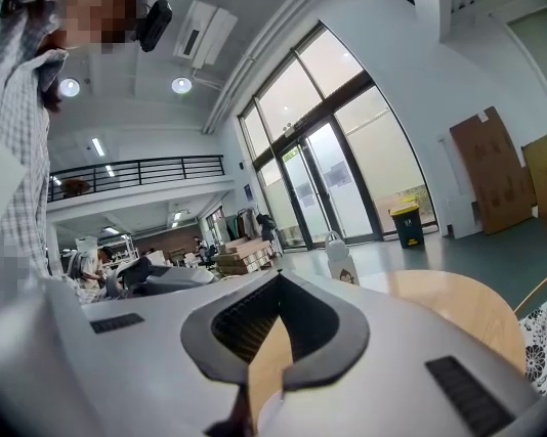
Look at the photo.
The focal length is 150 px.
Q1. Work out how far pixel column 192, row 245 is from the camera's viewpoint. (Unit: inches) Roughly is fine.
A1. The range from the camera to pixel column 192, row 245 is 262 inches.

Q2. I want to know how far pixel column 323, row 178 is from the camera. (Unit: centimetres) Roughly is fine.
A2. The distance between the lens and pixel column 323, row 178 is 281 centimetres.

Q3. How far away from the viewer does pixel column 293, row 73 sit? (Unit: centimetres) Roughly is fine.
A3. The camera sees pixel column 293, row 73 at a depth of 246 centimetres.

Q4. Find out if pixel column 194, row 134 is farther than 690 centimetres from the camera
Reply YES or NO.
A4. NO

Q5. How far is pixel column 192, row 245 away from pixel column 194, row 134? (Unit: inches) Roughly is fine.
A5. Measured point to point, pixel column 192, row 245 and pixel column 194, row 134 are 185 inches apart.

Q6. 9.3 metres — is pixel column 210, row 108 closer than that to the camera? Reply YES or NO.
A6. YES

